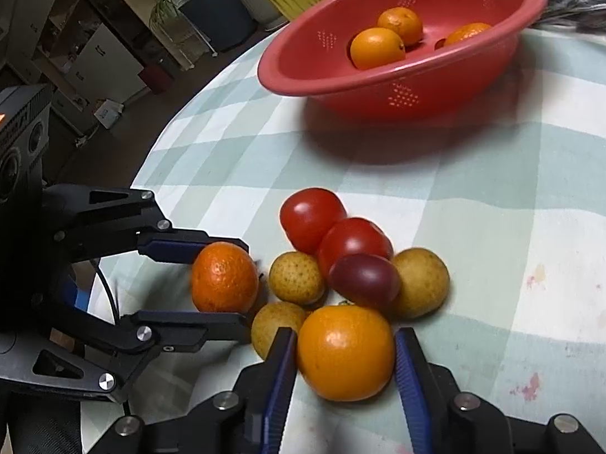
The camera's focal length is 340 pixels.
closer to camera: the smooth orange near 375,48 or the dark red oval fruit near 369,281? The closer one is the dark red oval fruit.
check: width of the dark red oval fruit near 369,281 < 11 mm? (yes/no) No.
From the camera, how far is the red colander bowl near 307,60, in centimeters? Close to 22.8 cm.
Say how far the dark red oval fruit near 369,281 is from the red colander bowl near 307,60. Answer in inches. Roughly 7.8 in in a straight line.
